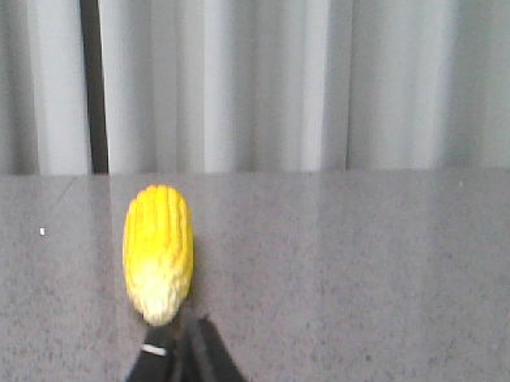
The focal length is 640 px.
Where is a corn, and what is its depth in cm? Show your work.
Position in the image: (157, 224)
Opposite edges: (123, 255), (192, 255)
Apparent size = 192 - 123 = 69 px
Actual size ~ 4.5 cm
Distance from the camera = focal length * actual size / apparent size = 640 * 4.5 / 69 = 41.7 cm
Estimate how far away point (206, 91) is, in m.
0.718
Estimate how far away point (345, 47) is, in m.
0.708
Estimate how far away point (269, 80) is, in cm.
72.9
